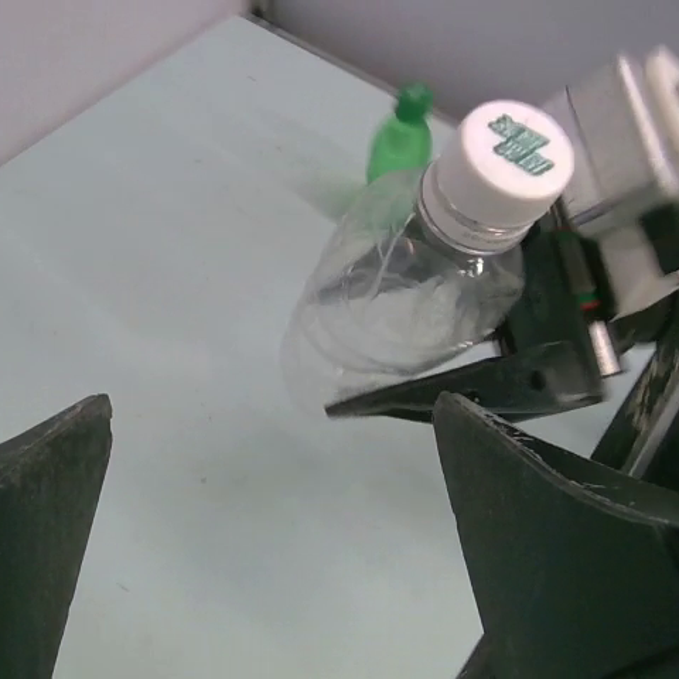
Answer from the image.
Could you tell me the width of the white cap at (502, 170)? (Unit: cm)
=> Somewhere near 2.9 centimeters.
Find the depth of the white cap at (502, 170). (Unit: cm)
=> Close to 13.0 centimeters.
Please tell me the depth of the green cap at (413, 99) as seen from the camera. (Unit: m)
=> 0.479 meters, roughly.
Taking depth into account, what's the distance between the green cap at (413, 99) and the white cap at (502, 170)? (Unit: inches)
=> Looks like 15.6 inches.
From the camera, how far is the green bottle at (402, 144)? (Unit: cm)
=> The camera is 52.0 centimeters from the green bottle at (402, 144).
